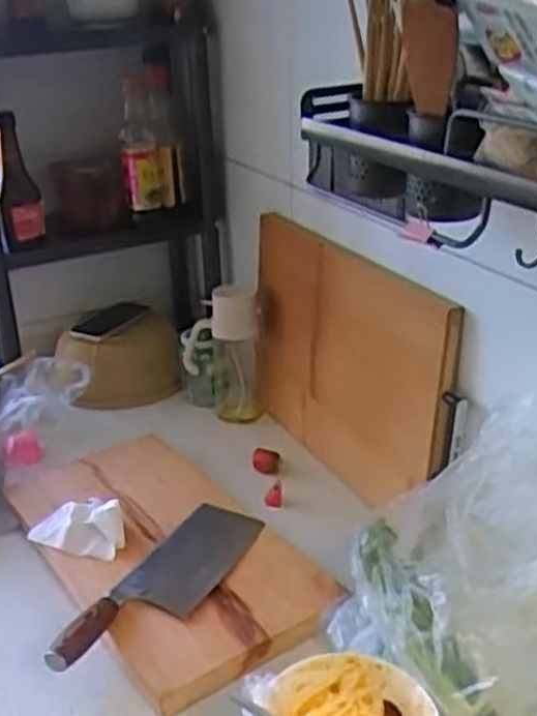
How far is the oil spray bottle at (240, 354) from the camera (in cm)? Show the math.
Edge pixels: (233, 283), (238, 424)
Real size ≈ 21.7 cm
Size in the image = √((238 − 233)² + (424 − 283)²) = 141 px
Focal length ≈ 830 px
Distance from the camera = focal length × real size / size in the image = 830 × 21.7 / 141 = 127.7 cm
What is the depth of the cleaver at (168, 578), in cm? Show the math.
Edge pixels: (63, 671), (238, 513)
Real size ≈ 26.7 cm
Size in the image = √((238 − 63)² + (671 − 513)²) = 236 px
Distance from the camera = focal length × real size / size in the image = 830 × 26.7 / 236 = 93.9 cm
